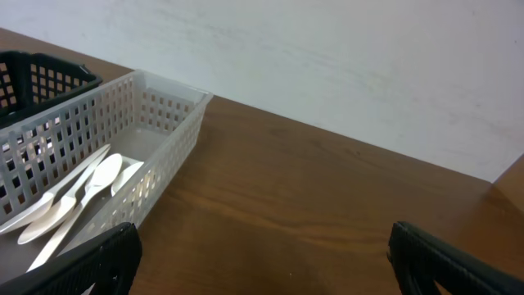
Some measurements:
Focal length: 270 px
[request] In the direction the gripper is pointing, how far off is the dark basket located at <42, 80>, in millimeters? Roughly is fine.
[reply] ~303 millimetres
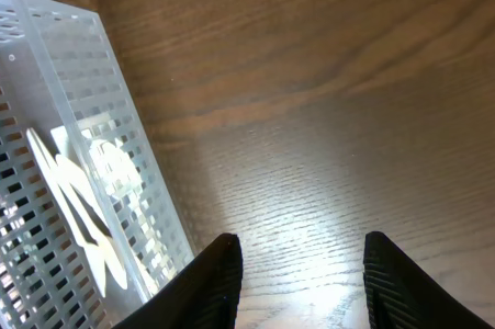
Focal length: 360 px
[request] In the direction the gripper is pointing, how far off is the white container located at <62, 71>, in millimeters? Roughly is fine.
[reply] ~143 millimetres
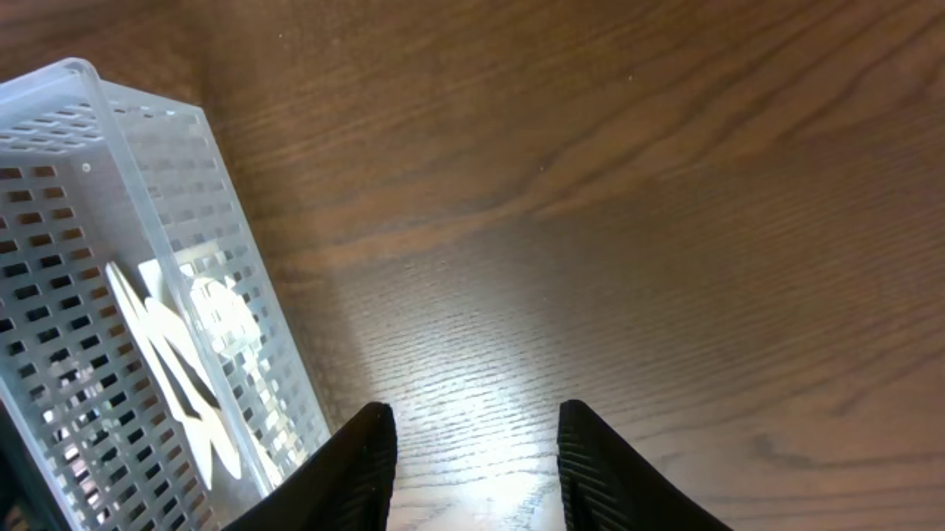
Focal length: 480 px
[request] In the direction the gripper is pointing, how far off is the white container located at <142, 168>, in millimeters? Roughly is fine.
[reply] ~142 millimetres
